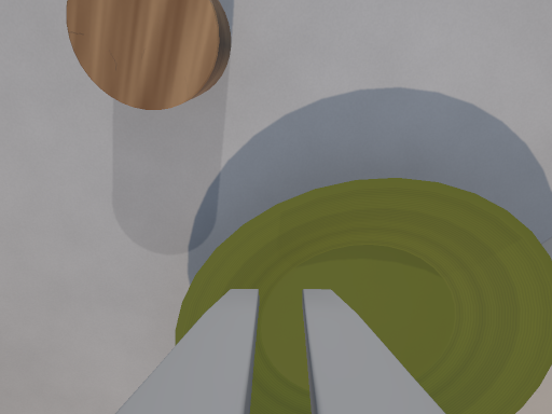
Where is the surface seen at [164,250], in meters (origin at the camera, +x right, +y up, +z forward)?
(-0.047, -0.019, 0.149)

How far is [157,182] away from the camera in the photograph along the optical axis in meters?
0.138

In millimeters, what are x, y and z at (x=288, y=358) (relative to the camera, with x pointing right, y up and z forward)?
(6, -72, 168)

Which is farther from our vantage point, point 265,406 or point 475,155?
point 265,406

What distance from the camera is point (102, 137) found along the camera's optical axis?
131 millimetres

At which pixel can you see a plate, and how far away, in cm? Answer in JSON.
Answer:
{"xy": [402, 280], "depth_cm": 15.1}

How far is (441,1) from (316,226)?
0.085 m

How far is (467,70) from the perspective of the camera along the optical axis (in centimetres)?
12.3

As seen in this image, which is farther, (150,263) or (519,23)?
(150,263)

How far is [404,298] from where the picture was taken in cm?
15.5

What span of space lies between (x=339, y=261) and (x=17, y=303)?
146mm

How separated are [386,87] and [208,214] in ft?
0.271

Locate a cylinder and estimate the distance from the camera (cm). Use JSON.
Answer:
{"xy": [150, 47], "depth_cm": 9.2}

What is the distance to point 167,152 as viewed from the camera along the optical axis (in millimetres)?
133

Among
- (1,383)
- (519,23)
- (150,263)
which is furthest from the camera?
(1,383)

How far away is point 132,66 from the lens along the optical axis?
0.094 meters

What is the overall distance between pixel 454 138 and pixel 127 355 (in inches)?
6.89

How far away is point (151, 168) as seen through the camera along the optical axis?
135 mm

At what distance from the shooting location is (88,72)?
0.095m
